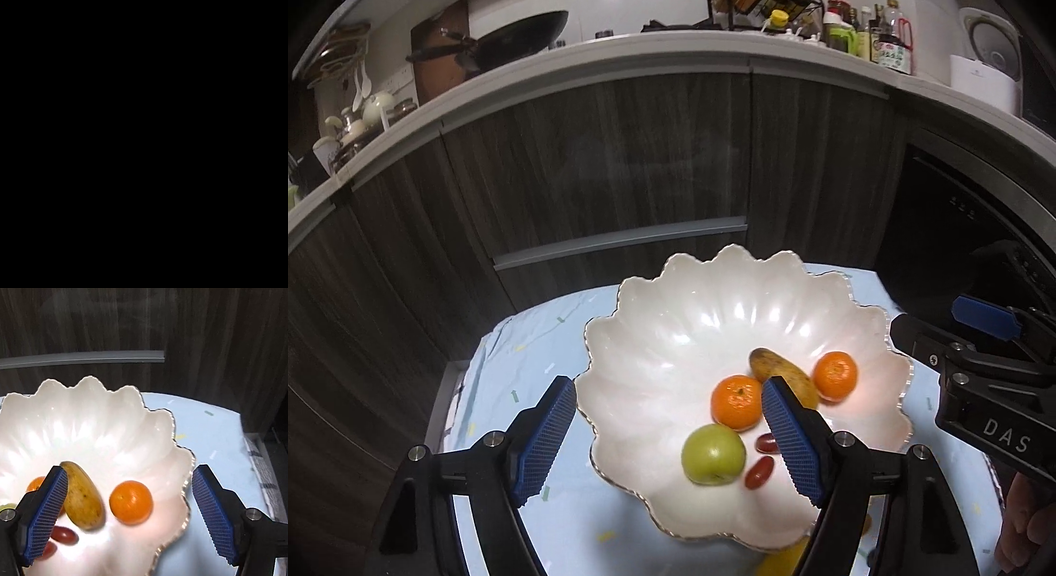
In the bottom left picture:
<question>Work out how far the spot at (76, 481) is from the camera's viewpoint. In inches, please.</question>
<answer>The depth is 8.5 inches.</answer>
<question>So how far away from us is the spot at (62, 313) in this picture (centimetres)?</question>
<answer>48.0 centimetres, roughly.</answer>
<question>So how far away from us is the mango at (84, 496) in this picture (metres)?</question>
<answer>The camera is 0.210 metres from the mango at (84, 496).</answer>
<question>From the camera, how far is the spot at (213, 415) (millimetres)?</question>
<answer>330 millimetres.</answer>
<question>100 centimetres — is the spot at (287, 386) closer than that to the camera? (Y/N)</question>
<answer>Y</answer>
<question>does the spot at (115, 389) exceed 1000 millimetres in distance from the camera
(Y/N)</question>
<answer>N</answer>
